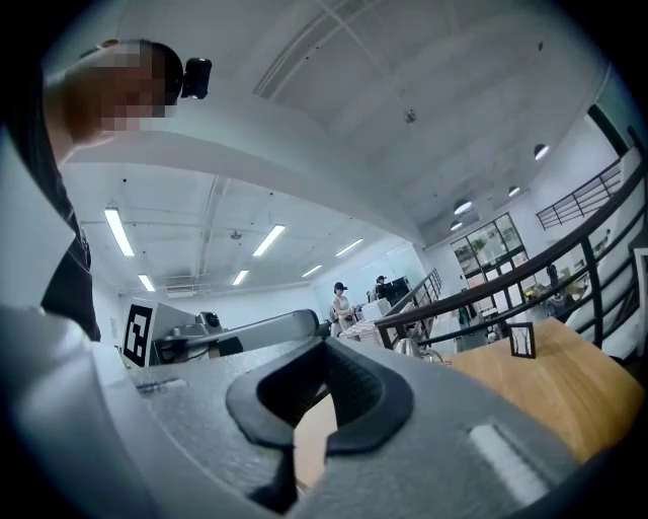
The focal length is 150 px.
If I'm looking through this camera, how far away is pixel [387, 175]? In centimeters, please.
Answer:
Somewhere near 337.1 cm.
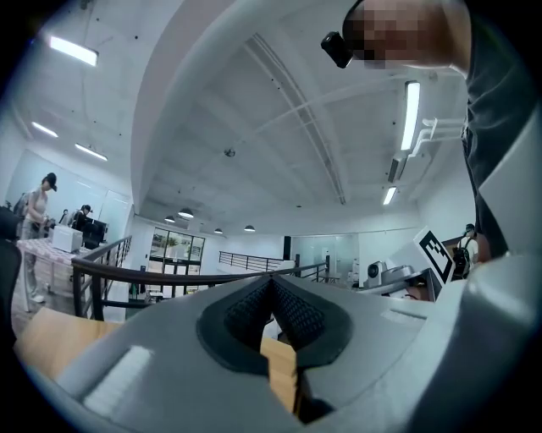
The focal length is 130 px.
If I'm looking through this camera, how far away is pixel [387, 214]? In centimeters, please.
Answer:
Somewhere near 393.9 cm.
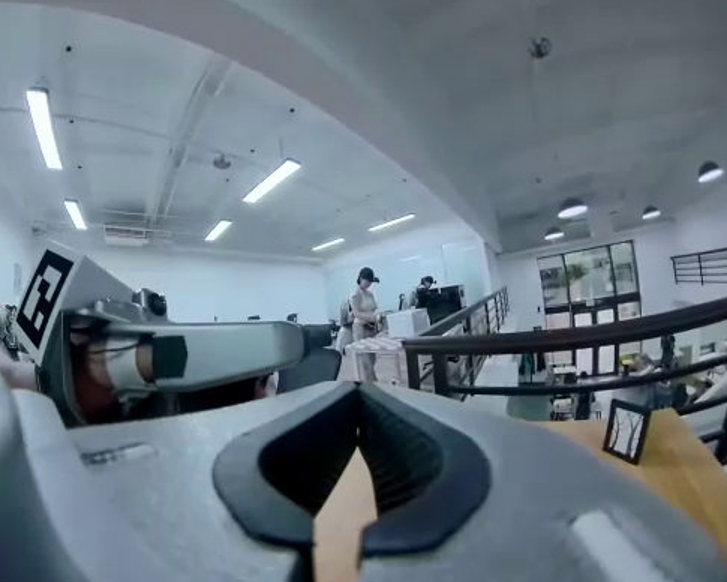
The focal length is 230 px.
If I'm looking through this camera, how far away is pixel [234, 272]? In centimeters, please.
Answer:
Somewhere near 531.3 cm.
